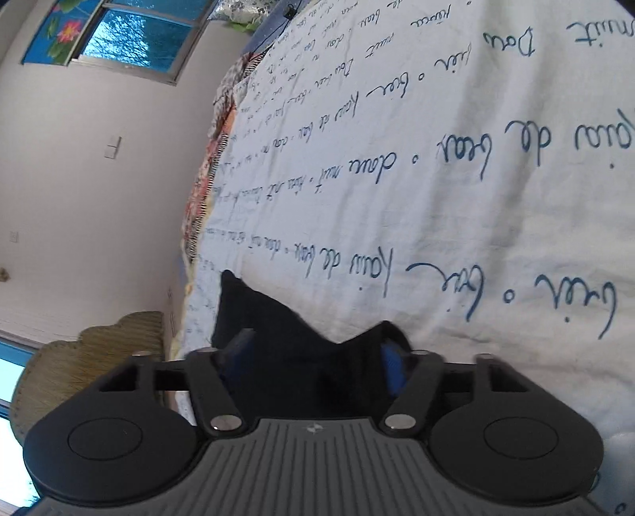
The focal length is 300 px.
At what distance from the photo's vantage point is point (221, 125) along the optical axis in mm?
1145

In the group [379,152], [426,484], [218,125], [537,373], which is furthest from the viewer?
[218,125]

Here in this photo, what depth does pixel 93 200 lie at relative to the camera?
1.798 m

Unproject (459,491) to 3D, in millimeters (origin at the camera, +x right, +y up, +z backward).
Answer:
(23, -37, -34)

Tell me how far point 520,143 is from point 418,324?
0.100 meters

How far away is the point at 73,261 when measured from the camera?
182.1 centimetres

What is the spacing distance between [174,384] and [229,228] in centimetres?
45.0

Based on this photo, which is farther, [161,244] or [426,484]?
[161,244]

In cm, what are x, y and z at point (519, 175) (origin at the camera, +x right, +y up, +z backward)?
(8.7, 4.0, -10.2)

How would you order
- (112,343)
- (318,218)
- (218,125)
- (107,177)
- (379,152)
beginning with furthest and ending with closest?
(107,177), (112,343), (218,125), (318,218), (379,152)

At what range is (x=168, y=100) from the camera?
1.848 metres

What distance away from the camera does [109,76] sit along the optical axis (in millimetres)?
1549

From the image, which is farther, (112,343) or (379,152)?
(112,343)

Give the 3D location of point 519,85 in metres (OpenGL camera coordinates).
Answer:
(0.099, 0.090, -0.099)

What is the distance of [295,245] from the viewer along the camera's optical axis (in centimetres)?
26.5

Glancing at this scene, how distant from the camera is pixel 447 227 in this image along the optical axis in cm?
13.3

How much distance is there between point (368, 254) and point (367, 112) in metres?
0.117

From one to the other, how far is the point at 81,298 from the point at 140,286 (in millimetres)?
593

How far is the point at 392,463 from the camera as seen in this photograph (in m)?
0.043

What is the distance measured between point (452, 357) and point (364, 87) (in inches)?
8.68

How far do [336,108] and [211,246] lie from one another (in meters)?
0.456

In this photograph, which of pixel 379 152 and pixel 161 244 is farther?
pixel 161 244

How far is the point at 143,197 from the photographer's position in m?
1.988
